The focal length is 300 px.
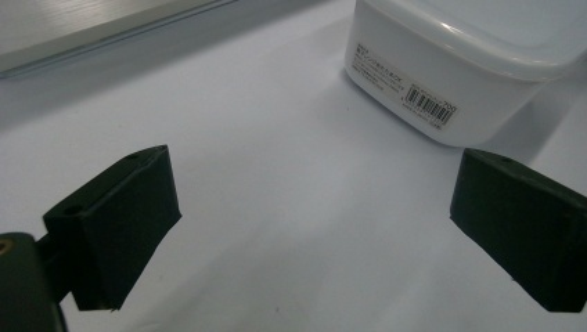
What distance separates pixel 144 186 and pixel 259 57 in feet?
0.523

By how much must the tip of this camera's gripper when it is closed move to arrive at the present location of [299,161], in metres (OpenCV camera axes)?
(-0.007, -0.005, 0.052)

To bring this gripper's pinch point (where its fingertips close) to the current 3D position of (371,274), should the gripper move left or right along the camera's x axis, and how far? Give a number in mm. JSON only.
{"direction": "right", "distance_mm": 24}

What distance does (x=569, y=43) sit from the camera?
13.1 cm

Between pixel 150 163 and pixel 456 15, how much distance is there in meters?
0.146

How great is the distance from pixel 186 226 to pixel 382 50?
13.8cm

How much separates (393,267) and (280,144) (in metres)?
0.085

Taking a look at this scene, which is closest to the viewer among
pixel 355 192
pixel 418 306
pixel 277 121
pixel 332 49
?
pixel 418 306

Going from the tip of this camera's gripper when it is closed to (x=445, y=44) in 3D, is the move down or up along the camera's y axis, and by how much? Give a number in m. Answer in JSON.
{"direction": "up", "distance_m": 0.057}

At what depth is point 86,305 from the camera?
6.5 cm

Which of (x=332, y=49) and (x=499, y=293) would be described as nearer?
(x=499, y=293)

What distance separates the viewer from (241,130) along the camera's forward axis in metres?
0.173

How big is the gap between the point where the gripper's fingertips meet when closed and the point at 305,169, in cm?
4.9

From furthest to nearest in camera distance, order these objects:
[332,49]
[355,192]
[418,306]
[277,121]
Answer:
1. [332,49]
2. [277,121]
3. [355,192]
4. [418,306]

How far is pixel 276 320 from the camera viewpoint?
0.118 metres

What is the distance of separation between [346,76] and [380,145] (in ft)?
0.205

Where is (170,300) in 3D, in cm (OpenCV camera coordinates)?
(-4.9, 5.3, 11.9)

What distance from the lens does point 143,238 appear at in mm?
77

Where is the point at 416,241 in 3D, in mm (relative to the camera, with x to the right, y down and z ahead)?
(58, 36, 142)

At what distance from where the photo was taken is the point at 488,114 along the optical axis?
150 mm

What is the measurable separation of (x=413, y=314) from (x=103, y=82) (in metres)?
0.213

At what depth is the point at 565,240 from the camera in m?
0.061

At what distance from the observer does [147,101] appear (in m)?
0.180

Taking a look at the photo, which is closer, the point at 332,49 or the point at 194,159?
the point at 194,159

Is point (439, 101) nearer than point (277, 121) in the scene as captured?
Yes

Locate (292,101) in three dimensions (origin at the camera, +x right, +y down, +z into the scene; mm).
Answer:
(-1, -41, 190)

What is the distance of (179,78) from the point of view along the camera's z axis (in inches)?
7.65
